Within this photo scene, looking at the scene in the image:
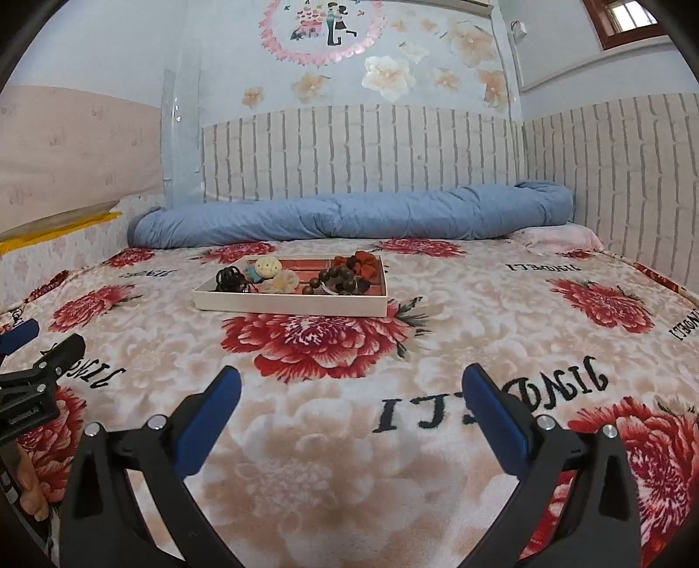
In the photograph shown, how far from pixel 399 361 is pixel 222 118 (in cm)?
153.7

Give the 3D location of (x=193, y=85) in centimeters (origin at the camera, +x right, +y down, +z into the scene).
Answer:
(-92.8, -118.6, 104.7)

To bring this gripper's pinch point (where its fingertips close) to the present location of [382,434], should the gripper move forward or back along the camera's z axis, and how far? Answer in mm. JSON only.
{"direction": "forward", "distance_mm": 68}

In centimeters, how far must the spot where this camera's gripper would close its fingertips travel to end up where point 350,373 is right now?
16.2

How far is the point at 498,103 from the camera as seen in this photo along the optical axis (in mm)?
1085

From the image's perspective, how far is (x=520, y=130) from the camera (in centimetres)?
113.0

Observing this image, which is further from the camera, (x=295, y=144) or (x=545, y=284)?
(x=295, y=144)

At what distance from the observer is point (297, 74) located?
107.8cm

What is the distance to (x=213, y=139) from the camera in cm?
119.7

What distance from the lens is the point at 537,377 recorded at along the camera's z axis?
23.0 cm

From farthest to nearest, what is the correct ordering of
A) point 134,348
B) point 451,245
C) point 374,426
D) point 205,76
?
point 205,76, point 451,245, point 134,348, point 374,426

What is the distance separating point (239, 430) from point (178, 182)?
157.3 centimetres

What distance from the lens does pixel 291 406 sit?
230mm

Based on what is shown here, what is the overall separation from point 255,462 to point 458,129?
1536 mm

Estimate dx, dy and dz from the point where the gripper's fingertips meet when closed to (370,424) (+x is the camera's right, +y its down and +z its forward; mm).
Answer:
(16, 82, 80)

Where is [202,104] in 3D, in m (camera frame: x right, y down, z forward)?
(-0.854, -1.054, 1.111)

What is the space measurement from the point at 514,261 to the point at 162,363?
0.815 meters

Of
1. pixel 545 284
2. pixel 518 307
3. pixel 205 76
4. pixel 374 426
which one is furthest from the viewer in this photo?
pixel 205 76

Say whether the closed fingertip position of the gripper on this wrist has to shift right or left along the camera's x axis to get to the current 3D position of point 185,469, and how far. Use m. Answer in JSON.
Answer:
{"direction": "left", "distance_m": 0.051}

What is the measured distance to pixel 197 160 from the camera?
122.6 cm

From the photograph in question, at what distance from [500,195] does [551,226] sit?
0.243 m

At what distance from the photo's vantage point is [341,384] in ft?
0.868

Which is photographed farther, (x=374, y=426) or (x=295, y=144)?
(x=295, y=144)

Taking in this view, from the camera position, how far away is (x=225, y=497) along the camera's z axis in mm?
128

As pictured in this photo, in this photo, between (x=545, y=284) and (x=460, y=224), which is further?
(x=460, y=224)

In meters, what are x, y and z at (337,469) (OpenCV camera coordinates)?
(-0.009, 0.130, 0.160)

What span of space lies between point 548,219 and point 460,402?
96.8 centimetres
